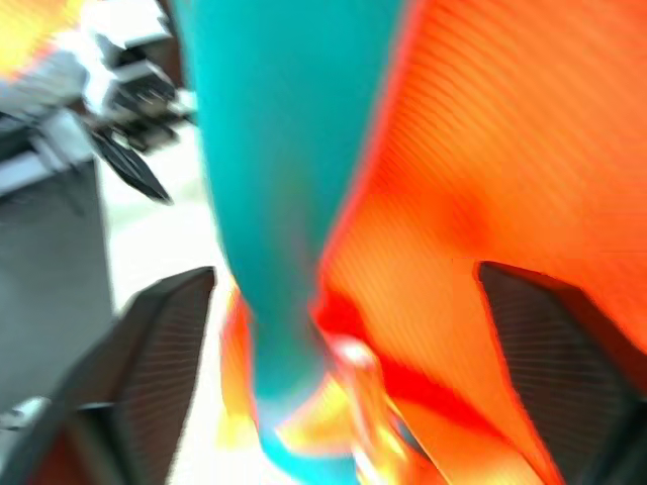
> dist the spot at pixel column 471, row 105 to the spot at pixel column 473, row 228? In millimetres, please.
32
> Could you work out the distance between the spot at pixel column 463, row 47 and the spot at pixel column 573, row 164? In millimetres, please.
40
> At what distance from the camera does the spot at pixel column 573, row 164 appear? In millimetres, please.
98
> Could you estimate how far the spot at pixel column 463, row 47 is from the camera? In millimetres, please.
100
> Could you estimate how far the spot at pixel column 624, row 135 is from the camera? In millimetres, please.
93
